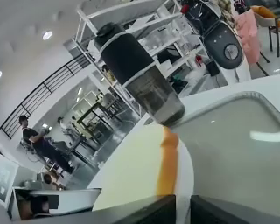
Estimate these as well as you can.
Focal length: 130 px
Q: How far is the plate at 182,180 from where the picture was taken?
A: 10.3 centimeters
Q: How far is the surface at 277,175 from where the picture was taken?
A: 7.0 centimeters
Q: How far is the surface at 120,59 from where the picture was taken?
A: 26.4 centimeters
Q: How far is the surface at 255,44 from where the picture was taken?
A: 120.4 centimeters
